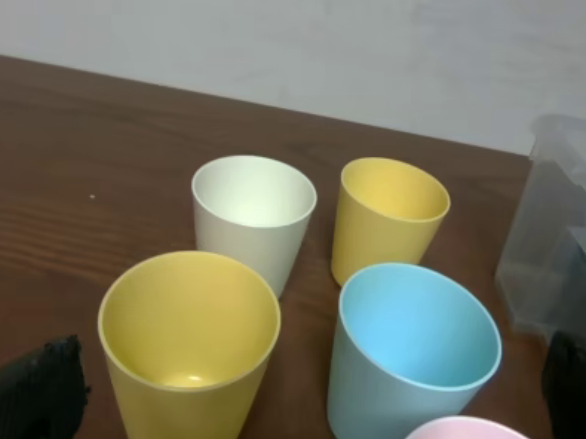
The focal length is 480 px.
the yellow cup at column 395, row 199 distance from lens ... 36 cm
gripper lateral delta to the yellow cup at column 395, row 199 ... Right: 7 cm
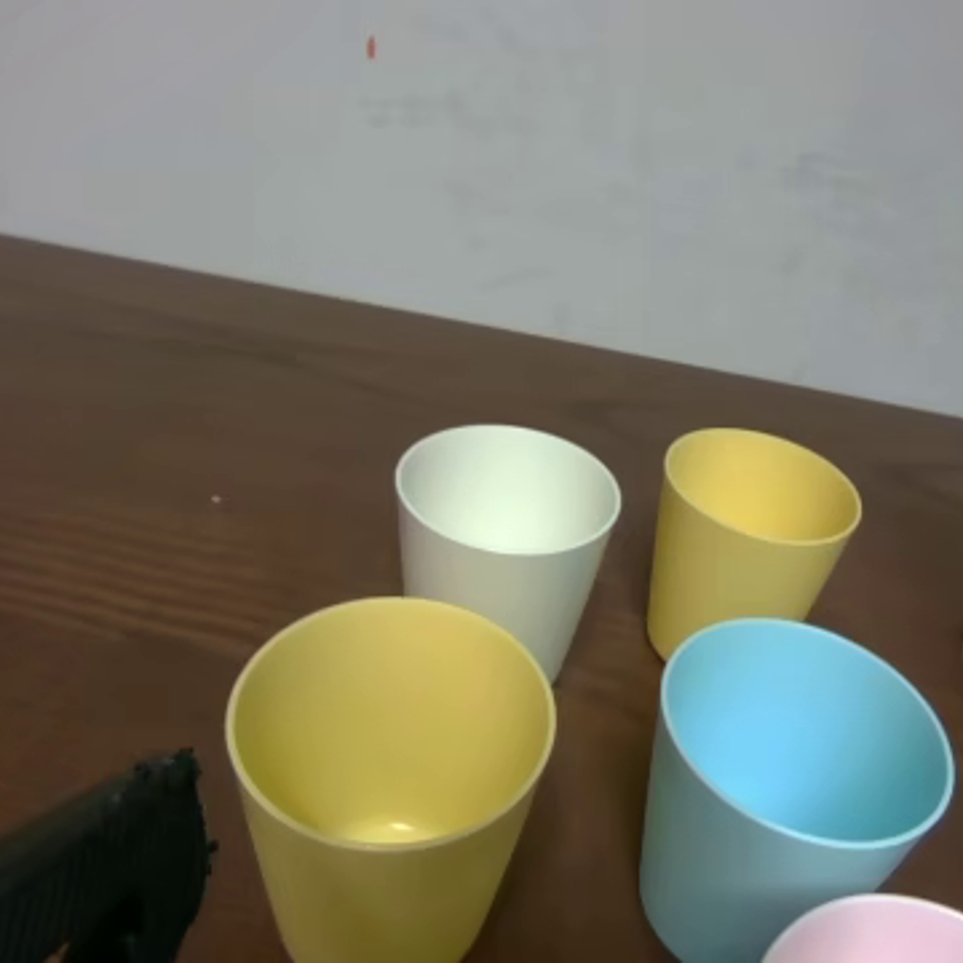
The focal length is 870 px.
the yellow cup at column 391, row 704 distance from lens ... 25 cm
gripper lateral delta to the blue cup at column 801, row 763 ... Right: 6 cm
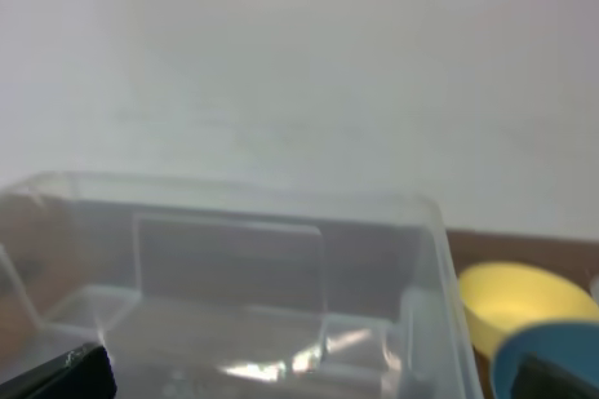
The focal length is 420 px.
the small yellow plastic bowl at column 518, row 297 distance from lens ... 44 cm
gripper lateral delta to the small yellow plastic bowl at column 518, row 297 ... Right: 22 cm
